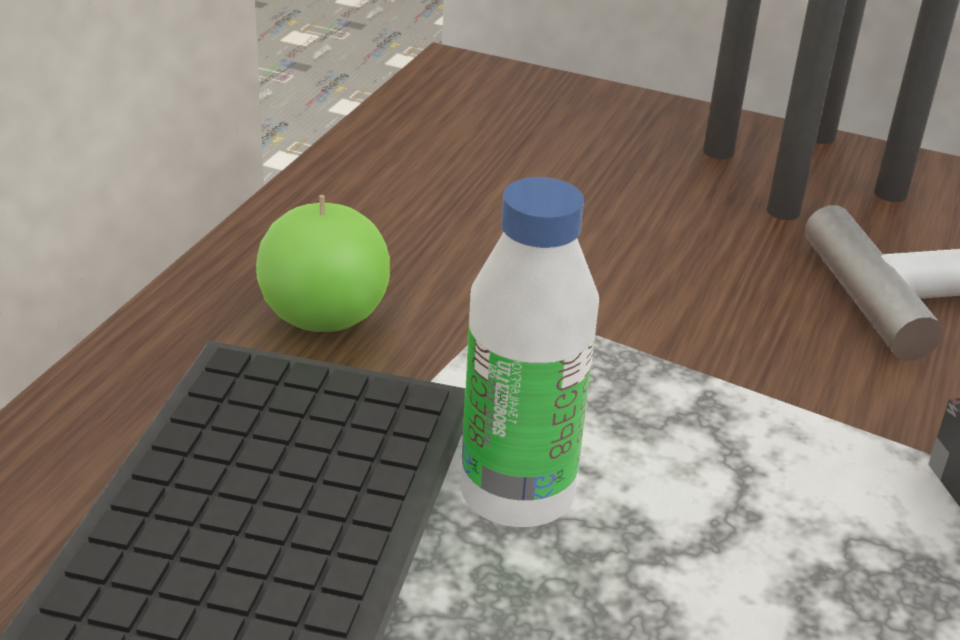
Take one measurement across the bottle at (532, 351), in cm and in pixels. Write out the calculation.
Real size ≈ 4.8 cm
Endpoints: (468, 345), (591, 358)
Size in pixels = sqrt((591 - 468)^2 + (358 - 345)^2) = 124 px
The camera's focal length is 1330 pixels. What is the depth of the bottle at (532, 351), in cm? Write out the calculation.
Distance from the camera = focal length * real size / size in pixels = 1330 * 4.8 / 124 = 51.5 cm
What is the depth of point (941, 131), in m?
0.897
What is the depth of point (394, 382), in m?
0.603
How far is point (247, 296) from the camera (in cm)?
68.4
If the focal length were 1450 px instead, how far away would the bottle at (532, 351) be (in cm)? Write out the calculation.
Distance from the camera = focal length * real size / size in pixels = 1450 * 4.8 / 124 = 56.1 cm
